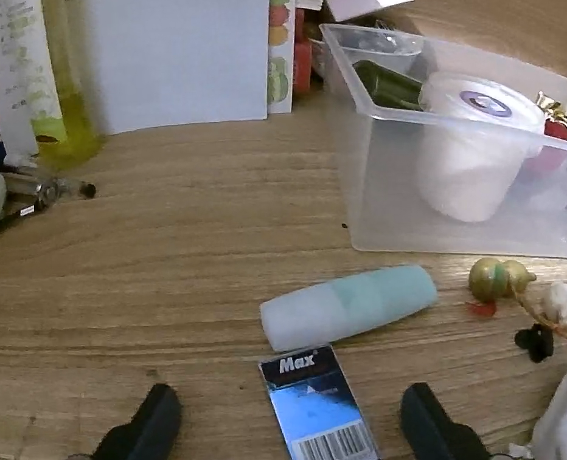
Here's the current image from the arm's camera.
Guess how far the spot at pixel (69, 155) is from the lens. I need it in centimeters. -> ~22.4 centimeters
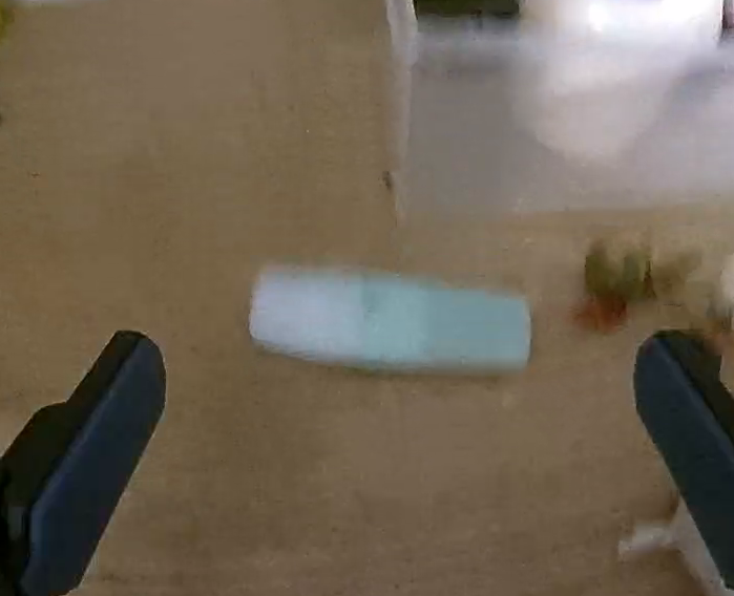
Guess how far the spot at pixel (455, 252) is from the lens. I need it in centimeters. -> ~18.8 centimeters
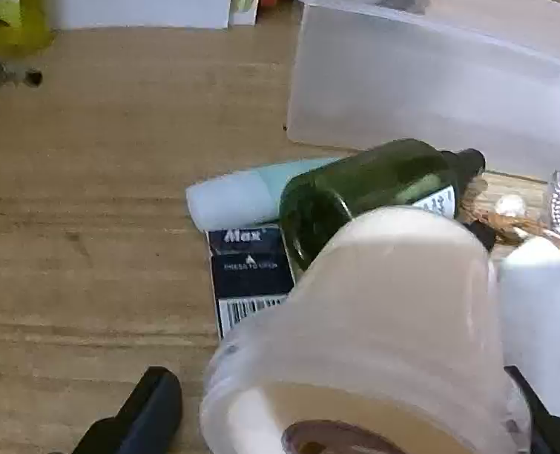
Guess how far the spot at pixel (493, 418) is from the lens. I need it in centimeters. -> ~6.5 centimeters
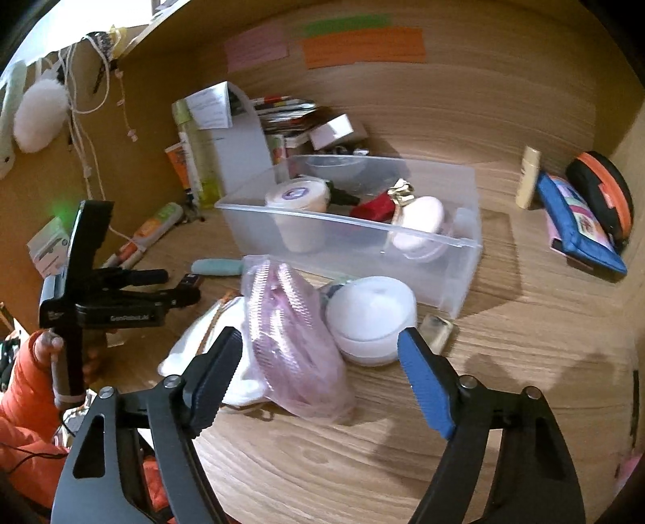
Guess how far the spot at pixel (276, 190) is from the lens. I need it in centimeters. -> ~27.1 centimeters
